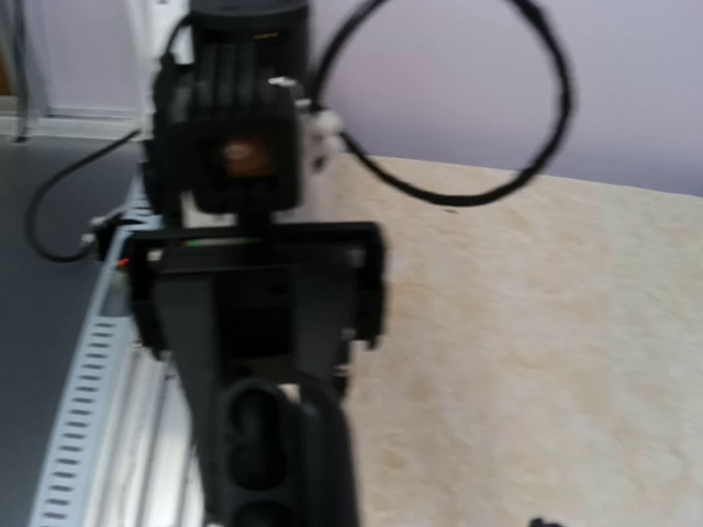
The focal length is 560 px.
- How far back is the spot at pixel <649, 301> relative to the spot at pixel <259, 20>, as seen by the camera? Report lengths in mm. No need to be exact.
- 368 millimetres
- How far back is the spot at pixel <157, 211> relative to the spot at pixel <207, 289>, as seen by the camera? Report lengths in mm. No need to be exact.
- 264 millimetres
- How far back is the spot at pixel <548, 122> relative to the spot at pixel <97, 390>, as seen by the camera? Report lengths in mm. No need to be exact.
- 264 millimetres
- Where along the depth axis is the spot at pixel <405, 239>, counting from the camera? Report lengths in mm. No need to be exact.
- 595 millimetres
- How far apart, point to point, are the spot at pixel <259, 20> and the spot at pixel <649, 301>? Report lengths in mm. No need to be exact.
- 542 millimetres
